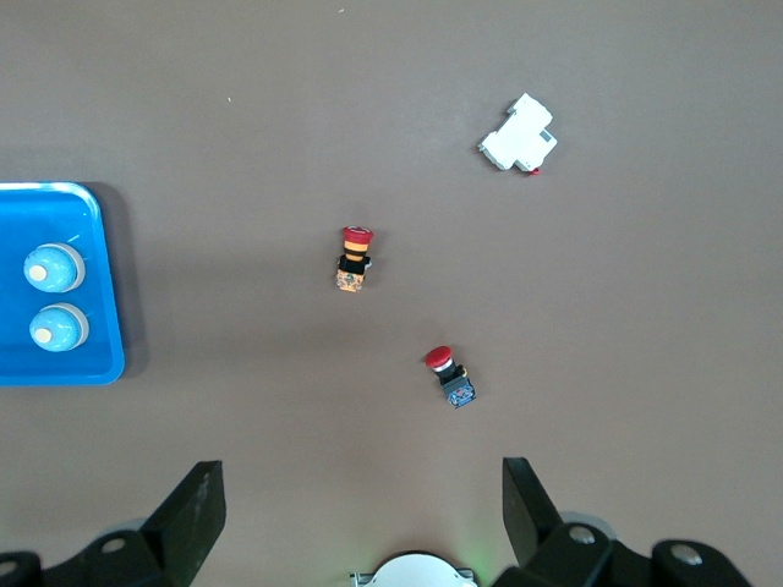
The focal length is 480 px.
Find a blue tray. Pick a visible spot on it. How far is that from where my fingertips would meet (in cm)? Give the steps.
Where the fingertips would meet: at (363, 467), depth ≈ 16.4 cm
Blue tray: at (39, 213), depth ≈ 59.8 cm
Forward = object depth - fingertip depth = 59.8 - 16.4 = 43.4 cm
Right of the fingertips ≈ -44.1 cm
Down from the fingertips ≈ -16.4 cm
Total distance = √(forward² + right² + down²) = √(43.4² + (-44.1)² + (-16.4)²) = 64.0 cm
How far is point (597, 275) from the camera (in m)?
0.61
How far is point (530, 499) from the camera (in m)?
0.12
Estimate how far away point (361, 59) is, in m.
0.55
